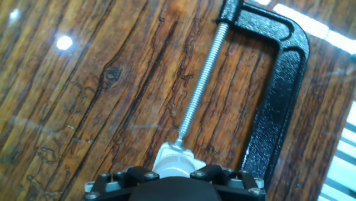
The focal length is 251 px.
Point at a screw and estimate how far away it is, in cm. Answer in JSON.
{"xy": [201, 78], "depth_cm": 32.7}
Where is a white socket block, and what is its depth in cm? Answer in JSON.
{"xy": [175, 162], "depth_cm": 22.1}
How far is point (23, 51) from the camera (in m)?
0.351
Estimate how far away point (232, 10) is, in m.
0.330
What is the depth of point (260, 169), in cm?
32.7
